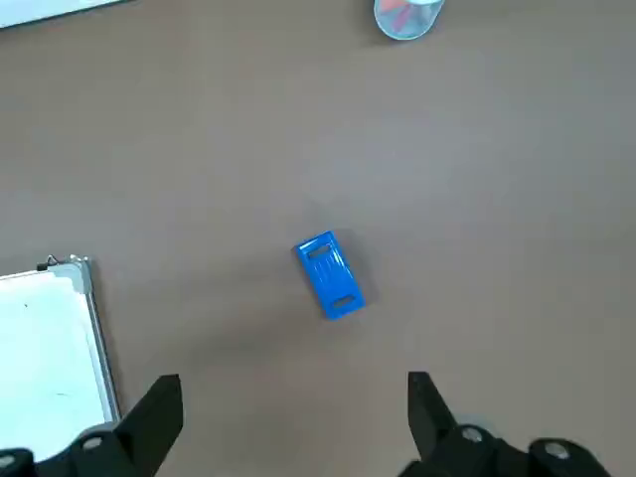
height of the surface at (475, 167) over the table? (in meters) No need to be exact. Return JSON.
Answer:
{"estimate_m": 0.00}
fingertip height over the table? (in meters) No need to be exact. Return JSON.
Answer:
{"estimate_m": 0.37}
